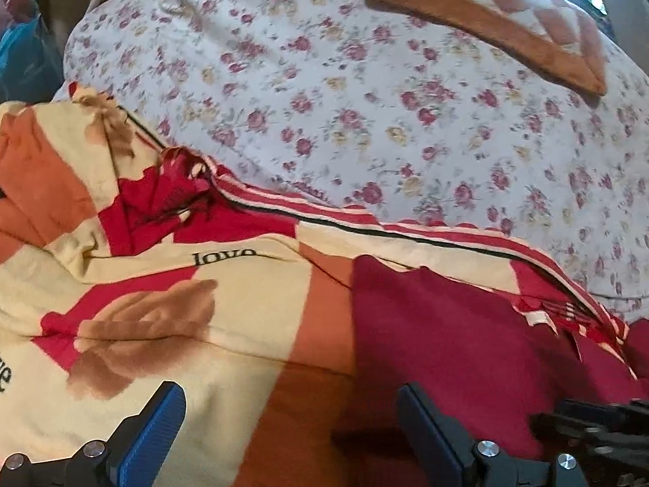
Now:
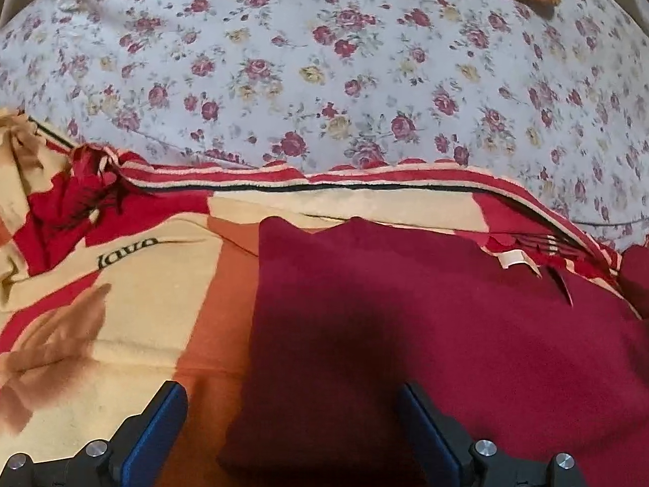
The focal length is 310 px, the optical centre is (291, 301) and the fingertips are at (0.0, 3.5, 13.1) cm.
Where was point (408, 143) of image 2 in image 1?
[465, 210]
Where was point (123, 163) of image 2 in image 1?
[220, 175]
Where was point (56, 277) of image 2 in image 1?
[144, 262]
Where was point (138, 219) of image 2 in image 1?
[227, 229]
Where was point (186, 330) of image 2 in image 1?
[291, 334]
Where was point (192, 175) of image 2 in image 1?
[280, 201]
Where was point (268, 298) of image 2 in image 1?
[365, 321]
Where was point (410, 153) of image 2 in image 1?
[466, 218]
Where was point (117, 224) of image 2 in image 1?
[206, 229]
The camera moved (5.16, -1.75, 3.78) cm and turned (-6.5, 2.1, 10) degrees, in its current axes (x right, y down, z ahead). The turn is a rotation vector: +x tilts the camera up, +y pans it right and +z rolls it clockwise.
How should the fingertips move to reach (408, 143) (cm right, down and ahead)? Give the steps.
In image 1: (465, 210)
Lens distortion: too large to triangulate
Depth by eye ≈ 26.2 cm
Right of the camera ≈ 11.6 cm
Down from the camera ≈ -15.6 cm
From the fingertips = (right, down, depth) - fingertips = (11.6, -15.6, 26.2) - (0.0, 3.5, 13.1) = (11.6, -19.1, 13.1) cm
Between the fingers? no
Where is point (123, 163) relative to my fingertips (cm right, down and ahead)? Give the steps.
In image 1: (220, 175)
Lens distortion: too large to triangulate
Depth by eye ≈ 25.1 cm
Right of the camera ≈ -16.6 cm
Down from the camera ≈ -13.5 cm
From the fingertips = (right, down, depth) - fingertips = (-16.6, -13.5, 25.1) - (0.0, 3.5, 13.1) = (-16.6, -17.0, 12.0) cm
Between the fingers? no
